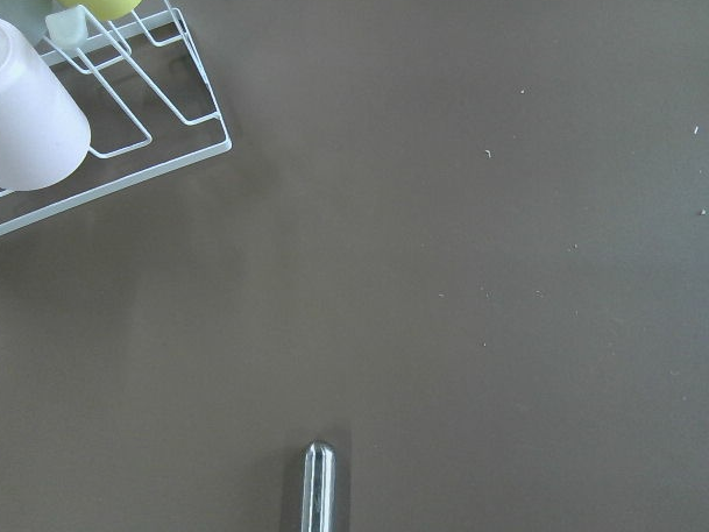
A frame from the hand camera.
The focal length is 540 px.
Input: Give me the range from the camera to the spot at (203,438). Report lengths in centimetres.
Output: roughly 39.8 cm
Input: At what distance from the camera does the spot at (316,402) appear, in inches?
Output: roughly 15.9 in
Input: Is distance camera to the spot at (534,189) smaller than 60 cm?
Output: yes
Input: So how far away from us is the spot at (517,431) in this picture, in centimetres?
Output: roughly 40.0 cm
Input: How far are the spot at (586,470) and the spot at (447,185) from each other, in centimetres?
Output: roughly 23.8 cm
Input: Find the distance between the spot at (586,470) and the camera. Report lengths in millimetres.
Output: roughly 394 mm
